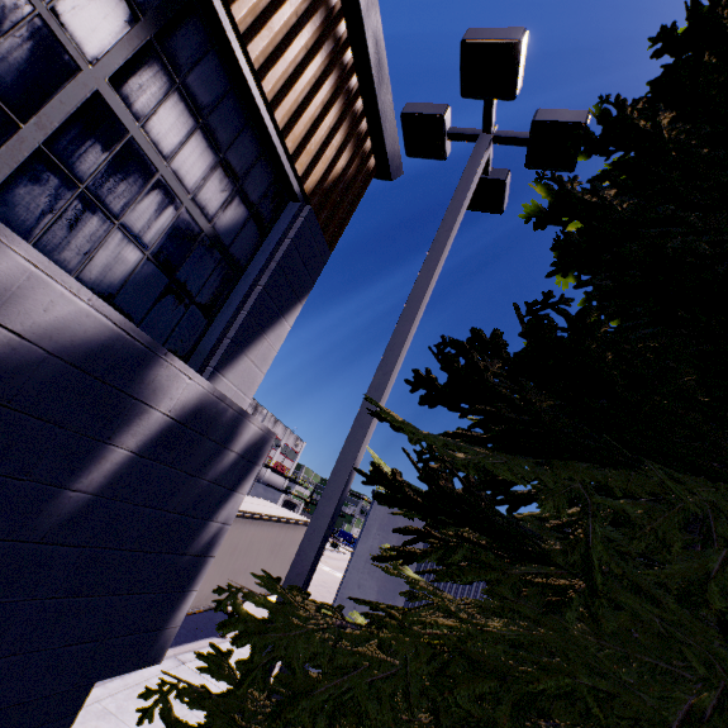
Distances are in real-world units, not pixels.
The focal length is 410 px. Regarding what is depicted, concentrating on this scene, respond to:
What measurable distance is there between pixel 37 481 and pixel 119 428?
0.33 meters

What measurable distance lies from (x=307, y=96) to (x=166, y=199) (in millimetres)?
1202

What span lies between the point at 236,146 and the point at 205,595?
12.3m

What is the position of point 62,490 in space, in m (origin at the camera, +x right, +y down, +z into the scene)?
(-1.17, 0.49, 1.59)

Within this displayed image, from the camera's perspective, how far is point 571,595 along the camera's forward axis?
209cm

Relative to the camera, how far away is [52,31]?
1495mm

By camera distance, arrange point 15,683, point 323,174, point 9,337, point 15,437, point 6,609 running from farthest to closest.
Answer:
point 323,174
point 15,683
point 6,609
point 15,437
point 9,337

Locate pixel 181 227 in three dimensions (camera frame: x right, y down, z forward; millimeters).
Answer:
(-957, -719, 2180)

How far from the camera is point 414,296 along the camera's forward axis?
454cm

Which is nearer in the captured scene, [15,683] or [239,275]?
[15,683]

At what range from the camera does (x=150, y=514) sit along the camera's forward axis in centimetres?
203

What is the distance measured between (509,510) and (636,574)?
1588 mm

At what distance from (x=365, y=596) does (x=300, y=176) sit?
534 centimetres

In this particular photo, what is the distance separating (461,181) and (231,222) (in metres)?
3.72

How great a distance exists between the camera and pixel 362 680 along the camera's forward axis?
7.57 feet

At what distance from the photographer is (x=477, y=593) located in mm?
5505

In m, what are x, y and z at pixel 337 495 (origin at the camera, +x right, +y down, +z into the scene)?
(-0.24, 1.21, 3.70)

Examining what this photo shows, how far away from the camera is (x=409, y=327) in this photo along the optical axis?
14.3 feet

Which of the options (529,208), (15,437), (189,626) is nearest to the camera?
(15,437)

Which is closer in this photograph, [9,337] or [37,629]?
[9,337]

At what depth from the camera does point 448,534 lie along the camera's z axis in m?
2.54

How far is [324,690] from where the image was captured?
2192mm

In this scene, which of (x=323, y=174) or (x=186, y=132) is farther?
(x=323, y=174)
